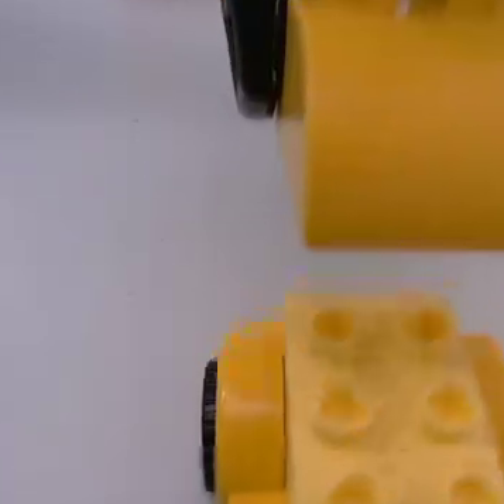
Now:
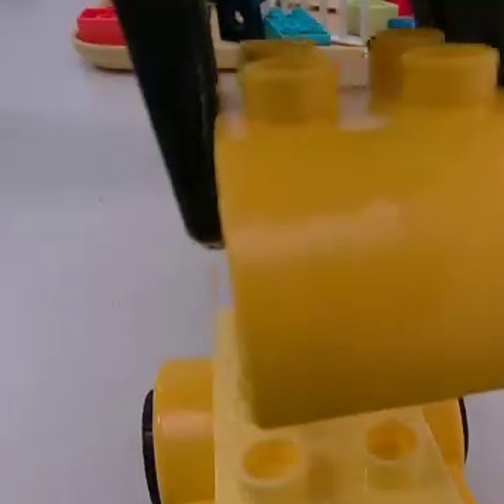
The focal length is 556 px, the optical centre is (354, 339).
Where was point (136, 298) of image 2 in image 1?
[174, 270]
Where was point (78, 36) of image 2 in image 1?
out of view
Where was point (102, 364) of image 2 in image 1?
[139, 343]
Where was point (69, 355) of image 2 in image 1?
[106, 329]
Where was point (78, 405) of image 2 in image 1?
[115, 387]
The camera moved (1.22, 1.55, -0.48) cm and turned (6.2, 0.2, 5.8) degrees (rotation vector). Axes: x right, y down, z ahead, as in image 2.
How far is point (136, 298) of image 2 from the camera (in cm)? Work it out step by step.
In image 1: (174, 270)
Lens distortion: small
With the camera's turn undone = (174, 270) rotated by (-6.2, -0.2, -5.8) degrees = (170, 349)
Disparity in y = 349 - 298 = 51 px
Pixels from centre = 349 - 339 = 10 px
Depth = (focal length * move down - pixels from centre * move ahead) / disparity = (556 * 1.55 - 10 * (-0.48)) / 51 = (861.8 - (-4.8)) / 51 = 866.6 / 51 = 17.0 cm
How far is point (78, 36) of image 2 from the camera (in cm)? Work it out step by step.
In image 1: out of view, so can't triangulate
Depth ~ 34.2 cm
